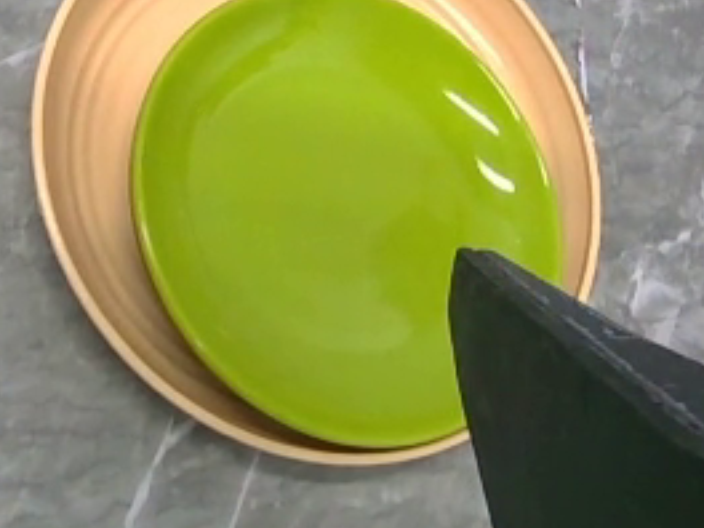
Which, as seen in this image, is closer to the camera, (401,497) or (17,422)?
(17,422)

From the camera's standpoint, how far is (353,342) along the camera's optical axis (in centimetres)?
33.6

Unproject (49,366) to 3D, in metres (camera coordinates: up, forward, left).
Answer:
(-0.032, 0.314, 0.092)

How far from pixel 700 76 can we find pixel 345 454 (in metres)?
0.242

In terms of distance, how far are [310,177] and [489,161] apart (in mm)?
66

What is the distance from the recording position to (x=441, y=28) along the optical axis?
0.364 meters

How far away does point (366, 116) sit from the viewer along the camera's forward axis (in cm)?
35.8

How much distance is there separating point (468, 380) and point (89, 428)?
19.6cm

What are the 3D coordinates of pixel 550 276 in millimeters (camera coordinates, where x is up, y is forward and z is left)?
(-3, 364, -65)

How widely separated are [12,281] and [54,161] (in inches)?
1.58

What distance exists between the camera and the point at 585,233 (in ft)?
1.236

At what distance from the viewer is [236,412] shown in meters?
0.315

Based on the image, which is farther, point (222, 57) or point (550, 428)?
point (222, 57)

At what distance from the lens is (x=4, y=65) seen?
1.070 feet

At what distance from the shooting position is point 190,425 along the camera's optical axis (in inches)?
12.95

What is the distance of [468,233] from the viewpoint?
0.365 m

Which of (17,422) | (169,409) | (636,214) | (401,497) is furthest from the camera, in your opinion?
(636,214)

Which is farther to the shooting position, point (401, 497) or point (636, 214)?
point (636, 214)

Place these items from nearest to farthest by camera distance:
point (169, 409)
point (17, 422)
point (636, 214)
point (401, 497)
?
point (17, 422) → point (169, 409) → point (401, 497) → point (636, 214)

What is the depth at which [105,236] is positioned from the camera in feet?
1.059

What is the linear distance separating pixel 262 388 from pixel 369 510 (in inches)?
2.75

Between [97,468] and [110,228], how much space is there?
0.073 meters

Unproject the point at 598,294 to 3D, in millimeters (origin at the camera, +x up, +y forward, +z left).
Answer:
(-10, 407, -89)
